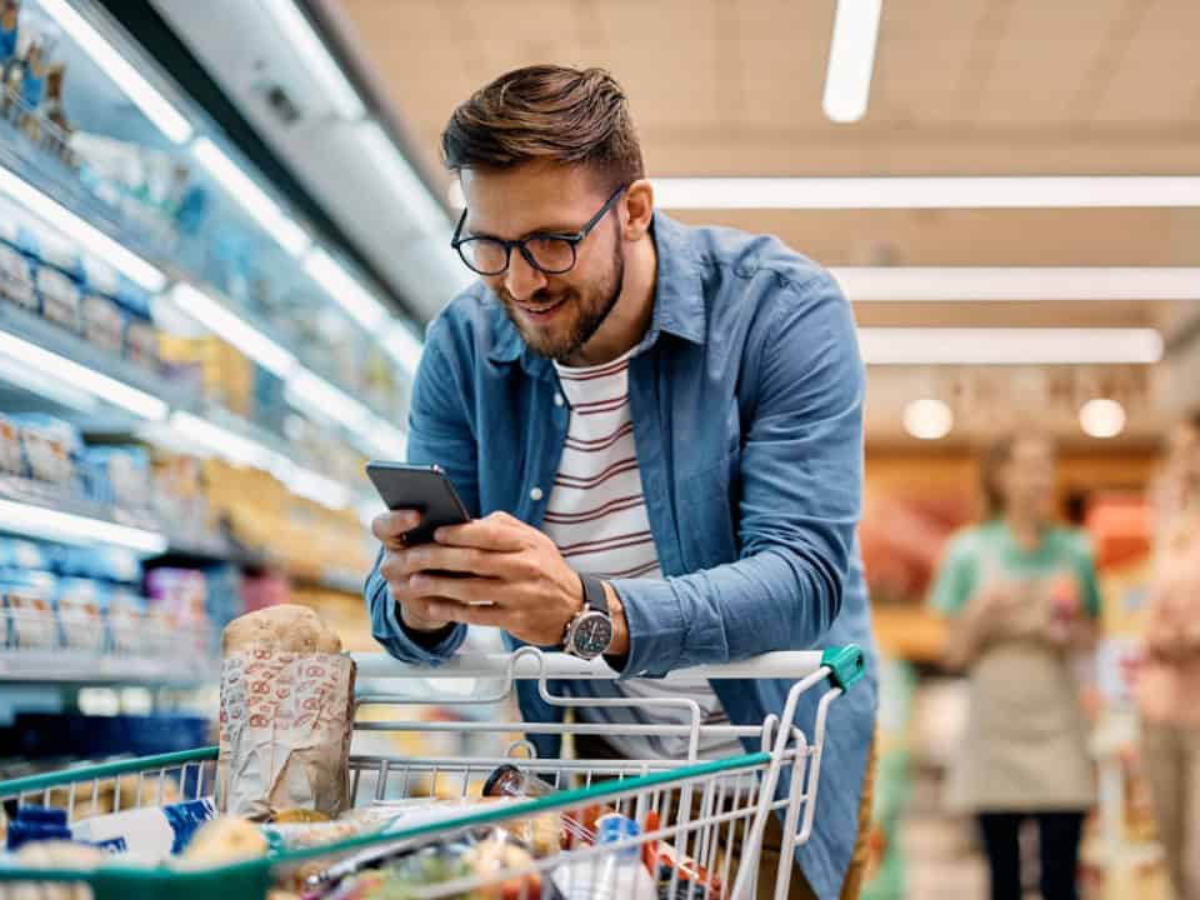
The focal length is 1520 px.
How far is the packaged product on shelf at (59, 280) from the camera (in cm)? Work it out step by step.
Opposite edges: (47, 238), (67, 329)
Real size ≈ 18.8 cm
Size in pixels = √((67 − 47)² + (329 − 238)²) = 93 px
Depth = focal length × real size / size in pixels = 1520 × 18.8 / 93 = 307.3 cm
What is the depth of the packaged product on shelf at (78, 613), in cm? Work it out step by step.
Opposite edges: (76, 578), (83, 649)
Real size ≈ 15.4 cm
Size in pixels = √((83 − 76)² + (649 − 578)²) = 71 px
Depth = focal length × real size / size in pixels = 1520 × 15.4 / 71 = 329.7 cm
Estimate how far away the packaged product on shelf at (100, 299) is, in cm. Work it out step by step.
Opposite edges: (98, 261), (104, 350)
Real size ≈ 19.4 cm
Size in pixels = √((104 − 98)² + (350 − 261)²) = 89 px
Depth = focal length × real size / size in pixels = 1520 × 19.4 / 89 = 331.3 cm
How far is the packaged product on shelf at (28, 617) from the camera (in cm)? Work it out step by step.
Opposite edges: (21, 579), (32, 647)
Real size ≈ 13.6 cm
Size in pixels = √((32 − 21)² + (647 − 579)²) = 69 px
Depth = focal length × real size / size in pixels = 1520 × 13.6 / 69 = 299.6 cm
